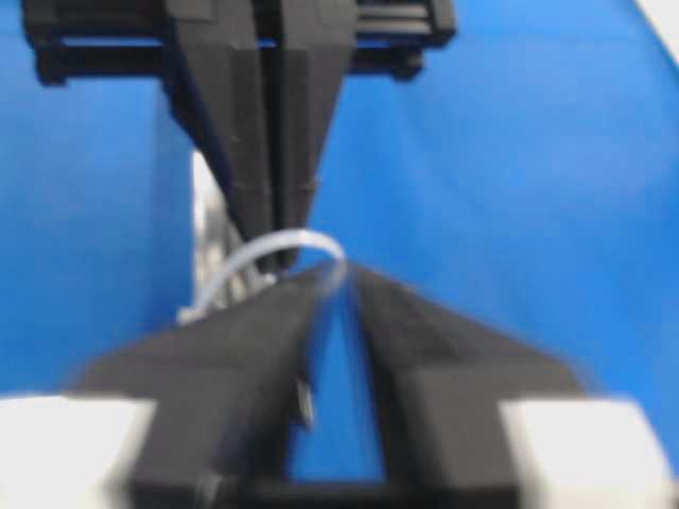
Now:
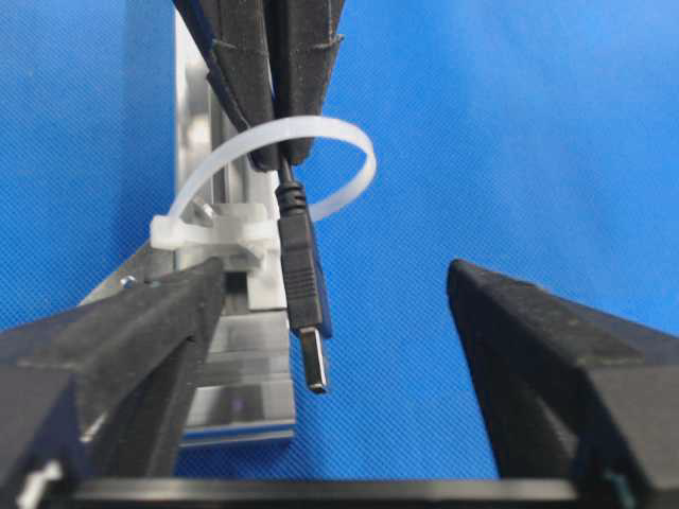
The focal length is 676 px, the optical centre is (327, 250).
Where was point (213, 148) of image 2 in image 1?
[226, 259]
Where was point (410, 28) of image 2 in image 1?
[370, 175]
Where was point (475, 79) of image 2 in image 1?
[422, 211]
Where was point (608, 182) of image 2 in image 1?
[527, 285]
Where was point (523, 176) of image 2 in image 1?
[461, 282]
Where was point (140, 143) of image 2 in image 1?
[167, 263]
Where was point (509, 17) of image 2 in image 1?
[446, 166]
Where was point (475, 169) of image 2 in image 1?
[424, 277]
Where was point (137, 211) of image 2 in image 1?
[165, 313]
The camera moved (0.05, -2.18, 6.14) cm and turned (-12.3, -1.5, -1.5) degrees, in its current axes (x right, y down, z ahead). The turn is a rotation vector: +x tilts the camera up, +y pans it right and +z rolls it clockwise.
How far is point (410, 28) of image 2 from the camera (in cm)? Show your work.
Match in image 1: (370, 175)
Lens distortion: small
Corrected for the turn = (370, 175) rotated by (12.3, 1.5, 1.5) degrees = (394, 23)
Shift in x = 394 − 410 = -16 px
Pixels from centre = 394 − 327 = 67 px
Depth = (focal length × move right − pixels from centre × move ahead) / shift = (676 × 0.05 − 67 × 6.14) / (-16) = (33.8 − 411.38) / (-16) = -377.58 / (-16) = 23.6 cm
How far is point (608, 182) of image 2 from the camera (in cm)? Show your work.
Match in image 1: (527, 285)
Lens distortion: small
Corrected for the turn = (527, 285) rotated by (12.3, 1.5, 1.5) degrees = (550, 144)
Shift in x = 550 − 608 = -58 px
Pixels from centre = 550 − 327 = 223 px
Depth = (focal length × move right − pixels from centre × move ahead) / shift = (676 × 0.05 − 223 × 6.14) / (-58) = (33.8 − 1369.22) / (-58) = -1335.42 / (-58) = 23.0 cm
